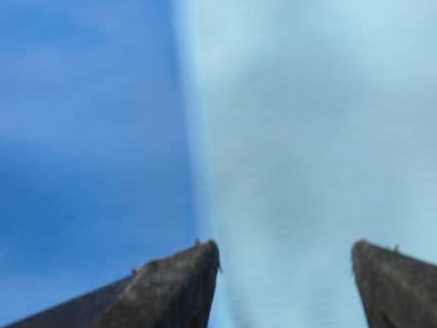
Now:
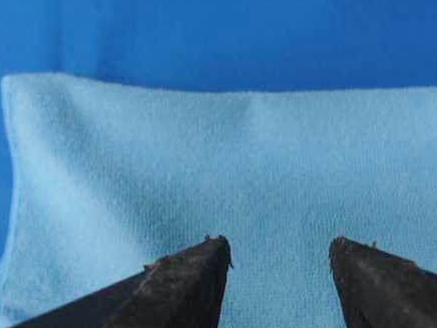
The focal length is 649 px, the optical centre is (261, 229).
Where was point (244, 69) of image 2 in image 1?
out of view
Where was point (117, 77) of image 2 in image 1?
out of view
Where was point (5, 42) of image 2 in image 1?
out of view
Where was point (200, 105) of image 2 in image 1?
out of view
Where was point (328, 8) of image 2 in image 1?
out of view
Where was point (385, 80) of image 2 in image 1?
out of view
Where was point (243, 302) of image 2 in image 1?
out of view
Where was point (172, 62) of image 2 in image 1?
out of view
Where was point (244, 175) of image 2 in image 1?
out of view
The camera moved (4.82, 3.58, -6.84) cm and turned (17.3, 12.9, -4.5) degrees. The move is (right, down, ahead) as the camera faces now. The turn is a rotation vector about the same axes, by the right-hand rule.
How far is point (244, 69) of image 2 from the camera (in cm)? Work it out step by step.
Same point in image 1: out of view, so can't triangulate
Estimated depth ≈ 35.9 cm
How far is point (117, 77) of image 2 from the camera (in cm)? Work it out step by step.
Same point in image 1: out of view, so can't triangulate
Estimated depth ≈ 36.0 cm
